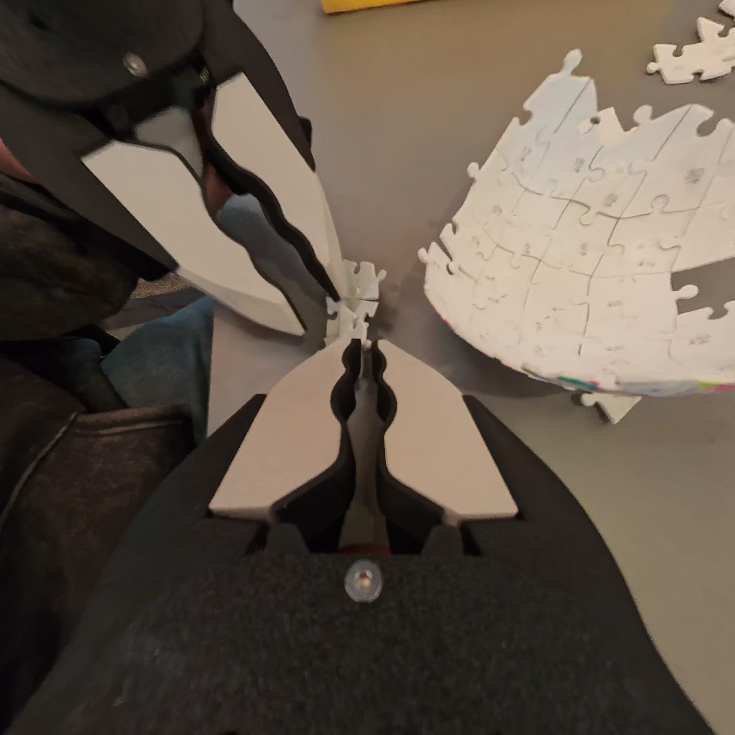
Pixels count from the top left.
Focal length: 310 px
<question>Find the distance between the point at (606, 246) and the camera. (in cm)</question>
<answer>Approximately 14.4 cm.</answer>
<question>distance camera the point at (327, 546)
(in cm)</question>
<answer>Approximately 14.1 cm.</answer>
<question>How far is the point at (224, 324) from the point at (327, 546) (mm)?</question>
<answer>Approximately 139 mm.</answer>
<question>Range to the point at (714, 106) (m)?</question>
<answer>Approximately 0.172 m.</answer>
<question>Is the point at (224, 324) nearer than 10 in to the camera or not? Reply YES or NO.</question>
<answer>YES.</answer>
